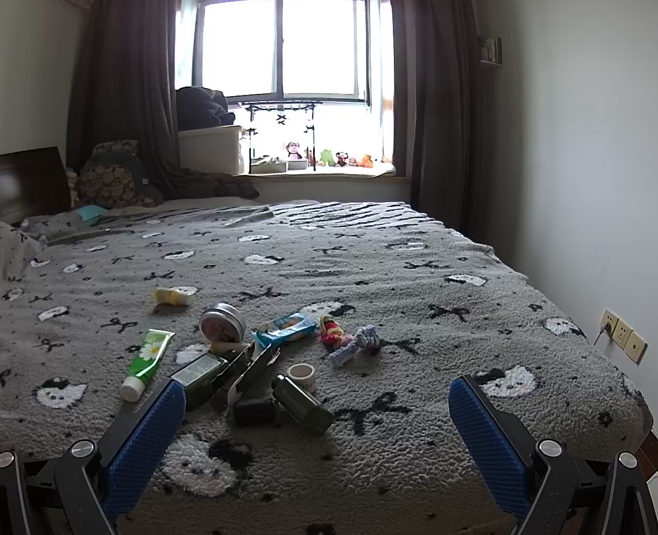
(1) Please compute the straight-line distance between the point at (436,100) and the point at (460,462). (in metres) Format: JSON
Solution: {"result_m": 1.86}
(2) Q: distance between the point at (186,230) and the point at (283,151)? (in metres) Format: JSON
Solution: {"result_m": 1.47}
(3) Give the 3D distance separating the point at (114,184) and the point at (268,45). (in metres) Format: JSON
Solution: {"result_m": 1.65}
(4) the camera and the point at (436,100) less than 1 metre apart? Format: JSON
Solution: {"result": false}
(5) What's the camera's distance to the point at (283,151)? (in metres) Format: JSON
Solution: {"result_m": 2.34}
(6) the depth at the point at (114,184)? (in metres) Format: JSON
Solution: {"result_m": 1.53}
